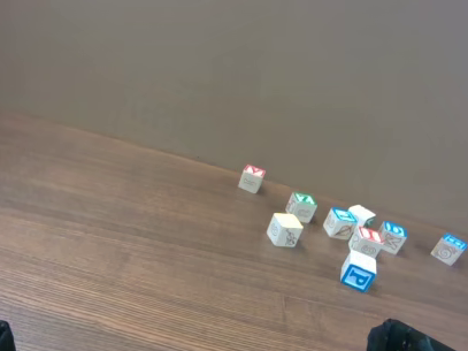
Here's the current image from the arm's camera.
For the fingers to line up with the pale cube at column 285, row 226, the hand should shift 4.1 inches to the right.
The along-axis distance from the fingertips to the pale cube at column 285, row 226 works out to 12.9 inches.
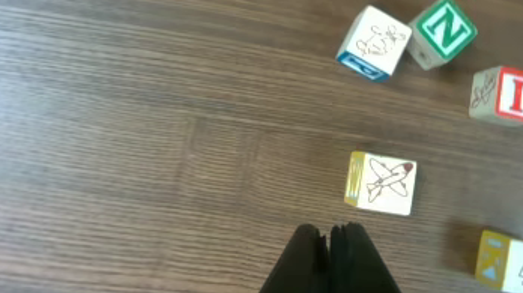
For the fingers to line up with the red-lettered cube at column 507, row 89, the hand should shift 4.0 inches to the right.
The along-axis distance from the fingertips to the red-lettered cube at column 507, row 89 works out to 7.3 inches.
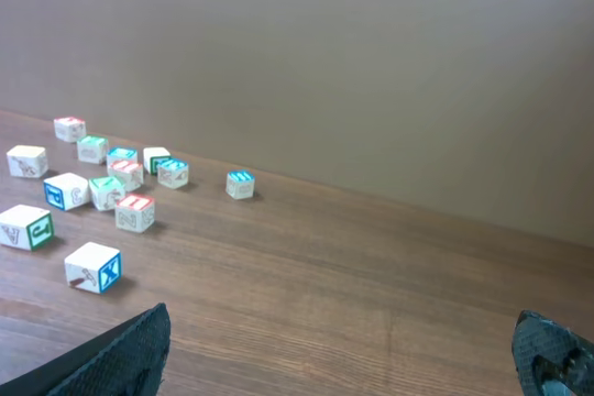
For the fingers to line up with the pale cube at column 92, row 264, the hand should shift 8.5 inches to the left.
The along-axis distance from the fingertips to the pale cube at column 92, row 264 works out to 7.0 inches.
